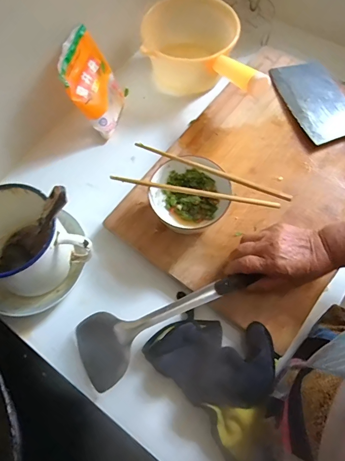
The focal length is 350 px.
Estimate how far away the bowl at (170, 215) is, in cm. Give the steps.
Opposite edges: (148, 194), (232, 194)
Actual span ≈ 12.5 cm
Span in pixels = 232 - 148 = 84 px
Depth = focal length × actual span / span in pixels = 350 × 12.5 / 84 = 52.1 cm
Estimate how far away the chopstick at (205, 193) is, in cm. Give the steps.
Opposite edges: (110, 178), (280, 207)
Actual span ≈ 23.8 cm
Span in pixels = √((280 - 110)² + (207 - 178)²) = 172 px
Depth = focal length × actual span / span in pixels = 350 × 23.8 / 172 = 48.4 cm
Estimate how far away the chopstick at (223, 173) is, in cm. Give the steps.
Opposite edges: (135, 143), (291, 199)
Actual span ≈ 23.5 cm
Span in pixels = √((291 - 135)² + (199 - 143)²) = 166 px
Depth = focal length × actual span / span in pixels = 350 × 23.5 / 166 = 49.5 cm
